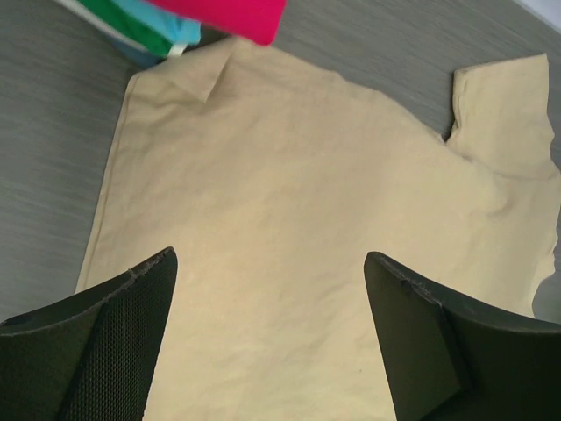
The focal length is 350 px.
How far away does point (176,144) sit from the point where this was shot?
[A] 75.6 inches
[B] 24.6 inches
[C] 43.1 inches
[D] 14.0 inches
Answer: D
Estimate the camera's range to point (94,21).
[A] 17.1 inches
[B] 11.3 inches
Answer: B
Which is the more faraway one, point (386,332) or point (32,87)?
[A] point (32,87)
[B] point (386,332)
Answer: A
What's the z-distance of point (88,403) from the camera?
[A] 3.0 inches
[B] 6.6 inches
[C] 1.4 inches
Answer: A
